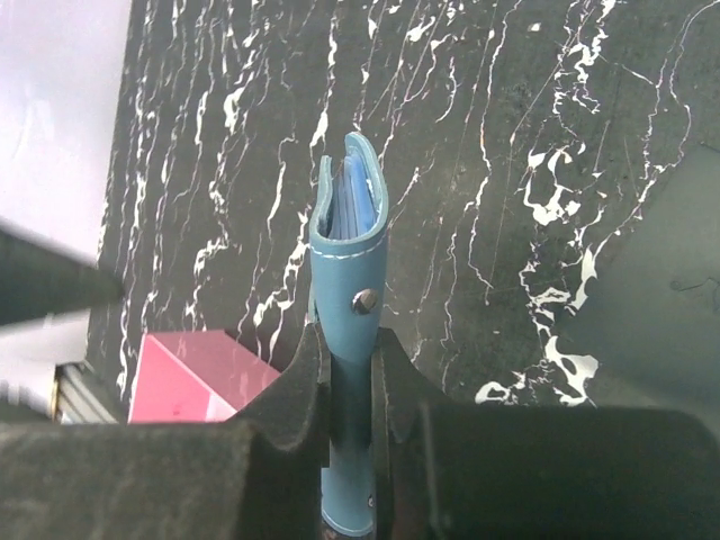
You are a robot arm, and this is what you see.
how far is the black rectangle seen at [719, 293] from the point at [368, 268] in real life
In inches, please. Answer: 6.5
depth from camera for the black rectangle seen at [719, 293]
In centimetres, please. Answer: 19.0
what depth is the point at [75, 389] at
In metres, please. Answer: 0.692
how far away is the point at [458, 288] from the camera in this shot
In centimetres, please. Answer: 29.4
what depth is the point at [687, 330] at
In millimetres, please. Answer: 196
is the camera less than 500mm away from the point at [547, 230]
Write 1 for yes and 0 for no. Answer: 1
